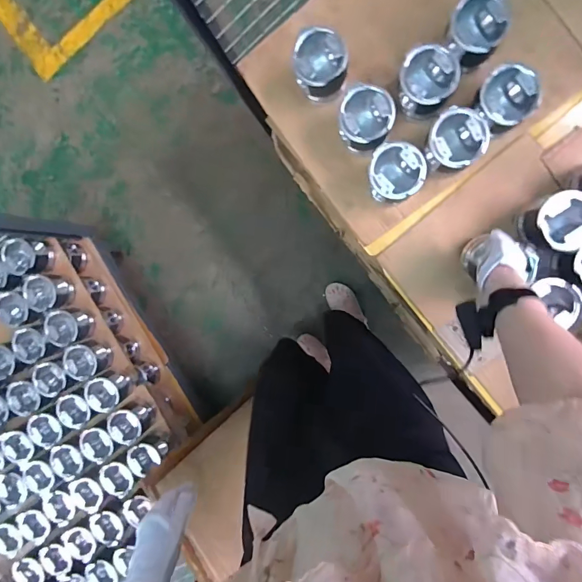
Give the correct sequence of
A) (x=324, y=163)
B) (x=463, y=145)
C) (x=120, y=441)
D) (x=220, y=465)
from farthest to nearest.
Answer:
(x=120, y=441)
(x=220, y=465)
(x=324, y=163)
(x=463, y=145)

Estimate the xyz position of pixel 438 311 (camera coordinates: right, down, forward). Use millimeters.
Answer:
(312, 43, 785)

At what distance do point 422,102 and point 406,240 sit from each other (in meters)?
0.253

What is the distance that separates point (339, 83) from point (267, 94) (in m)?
0.166

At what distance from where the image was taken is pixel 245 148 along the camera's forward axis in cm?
129.7

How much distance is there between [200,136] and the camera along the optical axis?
1.356 metres

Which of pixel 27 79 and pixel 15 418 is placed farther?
pixel 27 79

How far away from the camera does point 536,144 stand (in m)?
0.712

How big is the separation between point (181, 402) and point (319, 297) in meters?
0.610

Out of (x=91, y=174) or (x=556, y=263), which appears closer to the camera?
(x=556, y=263)

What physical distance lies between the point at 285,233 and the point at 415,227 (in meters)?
0.660

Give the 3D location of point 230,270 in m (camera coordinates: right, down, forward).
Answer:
(-0.222, -0.075, 1.408)

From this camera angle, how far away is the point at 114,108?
55.33 inches

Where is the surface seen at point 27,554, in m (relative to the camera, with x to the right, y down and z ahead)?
(-0.781, 0.785, 1.143)

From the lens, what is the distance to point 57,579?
1134 mm

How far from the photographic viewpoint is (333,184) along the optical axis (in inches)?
31.22

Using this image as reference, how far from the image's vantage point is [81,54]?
55.81 inches

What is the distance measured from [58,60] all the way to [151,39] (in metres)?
0.361

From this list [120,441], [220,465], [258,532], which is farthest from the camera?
[120,441]

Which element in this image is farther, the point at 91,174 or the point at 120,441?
the point at 91,174

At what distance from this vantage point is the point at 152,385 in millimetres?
1195

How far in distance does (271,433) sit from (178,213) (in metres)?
0.997

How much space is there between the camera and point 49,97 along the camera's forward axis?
56.21 inches
